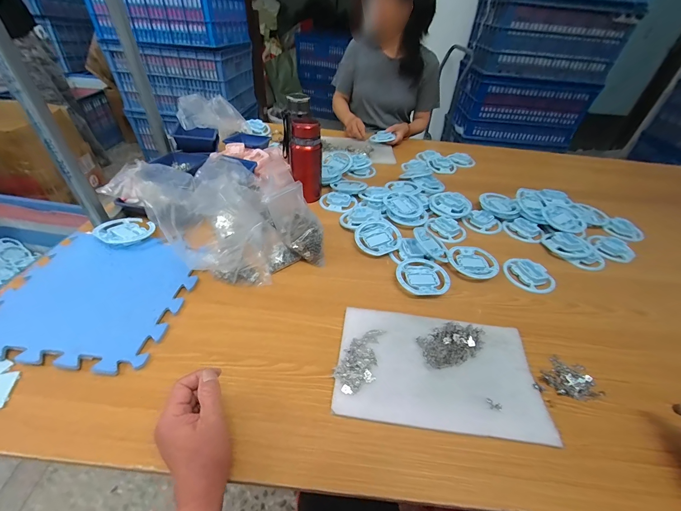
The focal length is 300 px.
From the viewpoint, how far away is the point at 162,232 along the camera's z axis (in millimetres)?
657

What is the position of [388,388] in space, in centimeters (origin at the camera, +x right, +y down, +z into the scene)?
(7.1, 19.6, 44.3)

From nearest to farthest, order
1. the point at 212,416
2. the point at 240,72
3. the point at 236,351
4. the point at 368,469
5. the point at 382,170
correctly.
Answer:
the point at 212,416
the point at 368,469
the point at 236,351
the point at 382,170
the point at 240,72

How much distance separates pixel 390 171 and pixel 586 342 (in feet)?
2.646

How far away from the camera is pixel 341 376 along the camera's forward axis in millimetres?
448

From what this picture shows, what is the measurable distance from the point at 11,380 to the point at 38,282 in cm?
18.8

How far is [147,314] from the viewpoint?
1.664 ft

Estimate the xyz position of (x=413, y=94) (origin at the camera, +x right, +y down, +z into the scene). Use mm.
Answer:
(303, -672, 1253)

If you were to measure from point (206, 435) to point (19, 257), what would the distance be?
6.034 ft

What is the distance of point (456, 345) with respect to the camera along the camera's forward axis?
1.621ft

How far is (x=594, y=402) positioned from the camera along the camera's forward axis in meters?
0.454

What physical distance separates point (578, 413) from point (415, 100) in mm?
1212

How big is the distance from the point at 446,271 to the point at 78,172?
0.766 meters

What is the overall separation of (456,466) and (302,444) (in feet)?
0.648

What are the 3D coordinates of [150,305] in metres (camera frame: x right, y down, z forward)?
(-0.330, 0.087, 0.522)

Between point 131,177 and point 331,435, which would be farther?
point 131,177

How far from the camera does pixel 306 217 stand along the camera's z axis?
635 mm

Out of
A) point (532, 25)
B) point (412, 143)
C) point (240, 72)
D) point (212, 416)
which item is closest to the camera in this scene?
point (212, 416)

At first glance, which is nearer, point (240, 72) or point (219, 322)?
point (219, 322)

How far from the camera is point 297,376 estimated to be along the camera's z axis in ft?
1.483

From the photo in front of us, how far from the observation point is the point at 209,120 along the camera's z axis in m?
1.022

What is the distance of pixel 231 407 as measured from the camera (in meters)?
0.409
